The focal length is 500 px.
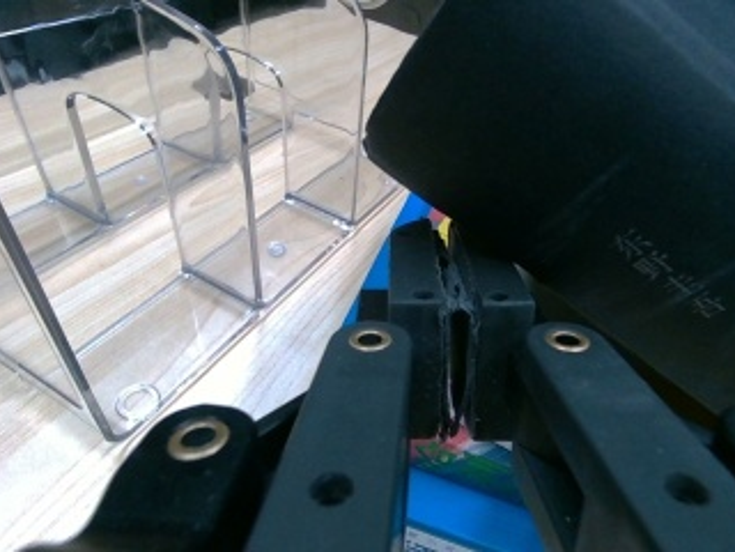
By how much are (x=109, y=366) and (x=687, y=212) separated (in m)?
0.21

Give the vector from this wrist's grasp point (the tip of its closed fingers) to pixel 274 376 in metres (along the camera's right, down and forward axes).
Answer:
(-0.058, 0.035, 0.100)

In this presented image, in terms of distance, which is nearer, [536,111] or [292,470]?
[292,470]

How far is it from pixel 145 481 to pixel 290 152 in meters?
0.31

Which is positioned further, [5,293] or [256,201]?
[256,201]

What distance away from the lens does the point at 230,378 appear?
20.9 centimetres

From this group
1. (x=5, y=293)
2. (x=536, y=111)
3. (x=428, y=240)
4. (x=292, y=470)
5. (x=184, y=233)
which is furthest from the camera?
(x=184, y=233)

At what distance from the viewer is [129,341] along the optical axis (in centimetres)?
21.7

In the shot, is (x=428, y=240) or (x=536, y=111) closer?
(x=536, y=111)

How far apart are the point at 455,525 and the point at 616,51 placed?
12.9cm

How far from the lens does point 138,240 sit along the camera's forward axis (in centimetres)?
26.2

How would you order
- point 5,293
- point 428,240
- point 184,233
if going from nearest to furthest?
point 428,240 → point 5,293 → point 184,233

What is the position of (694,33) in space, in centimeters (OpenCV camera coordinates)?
(5.0, -3.7, 7.2)

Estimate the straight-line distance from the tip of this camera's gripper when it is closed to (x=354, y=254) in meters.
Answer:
0.16

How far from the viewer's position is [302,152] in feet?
1.12

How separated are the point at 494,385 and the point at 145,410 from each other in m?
0.16

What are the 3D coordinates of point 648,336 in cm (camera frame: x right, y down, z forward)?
(5.2, 1.1, 8.7)

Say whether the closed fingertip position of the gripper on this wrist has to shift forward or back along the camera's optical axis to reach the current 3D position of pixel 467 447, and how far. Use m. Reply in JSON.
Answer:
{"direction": "forward", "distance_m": 0.030}

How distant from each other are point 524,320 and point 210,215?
0.24 m

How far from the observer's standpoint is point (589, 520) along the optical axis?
55 mm

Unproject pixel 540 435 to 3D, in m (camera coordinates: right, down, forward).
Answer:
(0.026, 0.024, 0.073)

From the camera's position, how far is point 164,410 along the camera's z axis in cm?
19.6

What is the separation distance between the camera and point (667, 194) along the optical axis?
0.245 feet

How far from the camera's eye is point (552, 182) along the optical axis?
0.08m

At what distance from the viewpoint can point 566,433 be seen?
0.197 feet

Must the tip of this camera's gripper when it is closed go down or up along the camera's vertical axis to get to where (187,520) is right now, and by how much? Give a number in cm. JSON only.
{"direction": "down", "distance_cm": 1.7}
